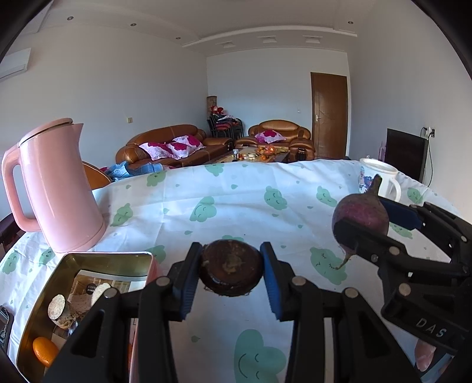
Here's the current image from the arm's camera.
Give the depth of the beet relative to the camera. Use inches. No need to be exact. 4 inches
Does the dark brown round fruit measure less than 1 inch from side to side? No
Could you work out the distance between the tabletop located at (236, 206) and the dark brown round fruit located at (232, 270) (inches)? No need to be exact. 10 inches
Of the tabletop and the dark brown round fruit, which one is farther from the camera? The tabletop
